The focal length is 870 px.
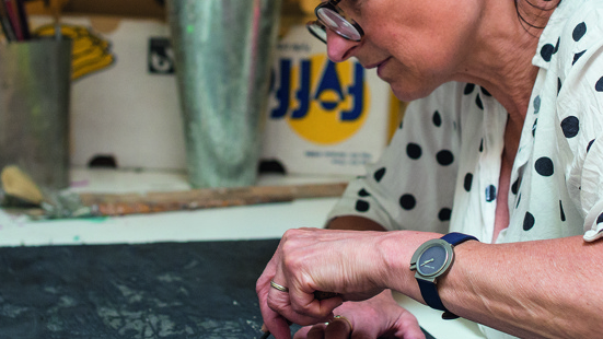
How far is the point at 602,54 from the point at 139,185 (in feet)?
3.12

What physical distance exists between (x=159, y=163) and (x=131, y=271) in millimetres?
601

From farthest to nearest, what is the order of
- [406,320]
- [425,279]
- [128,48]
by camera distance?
[128,48] → [406,320] → [425,279]

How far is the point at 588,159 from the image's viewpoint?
27.4 inches

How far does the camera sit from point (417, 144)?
43.6 inches

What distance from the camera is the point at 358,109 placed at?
1553mm

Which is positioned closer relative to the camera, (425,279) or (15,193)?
(425,279)

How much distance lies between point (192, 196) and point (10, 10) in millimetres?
405

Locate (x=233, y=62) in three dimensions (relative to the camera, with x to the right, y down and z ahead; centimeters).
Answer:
(-11, -17, 139)

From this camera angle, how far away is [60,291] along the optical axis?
0.96m

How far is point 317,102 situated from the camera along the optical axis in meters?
1.55

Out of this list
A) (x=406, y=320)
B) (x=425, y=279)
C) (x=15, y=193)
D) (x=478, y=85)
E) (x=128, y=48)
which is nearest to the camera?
(x=425, y=279)

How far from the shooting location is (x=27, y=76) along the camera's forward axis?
1.36 m

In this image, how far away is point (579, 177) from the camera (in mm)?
743

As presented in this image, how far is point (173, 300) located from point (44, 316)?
0.13m

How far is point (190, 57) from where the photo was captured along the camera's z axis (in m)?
1.39

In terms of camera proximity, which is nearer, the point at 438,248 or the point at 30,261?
the point at 438,248

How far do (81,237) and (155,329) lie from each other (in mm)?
379

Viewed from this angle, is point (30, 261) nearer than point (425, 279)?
No

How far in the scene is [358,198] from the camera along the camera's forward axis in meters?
1.12

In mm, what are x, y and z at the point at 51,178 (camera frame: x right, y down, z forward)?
(-408, 15, 1424)

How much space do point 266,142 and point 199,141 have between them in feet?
0.55

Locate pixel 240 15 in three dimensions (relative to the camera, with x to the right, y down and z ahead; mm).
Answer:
(-98, -245, 1373)
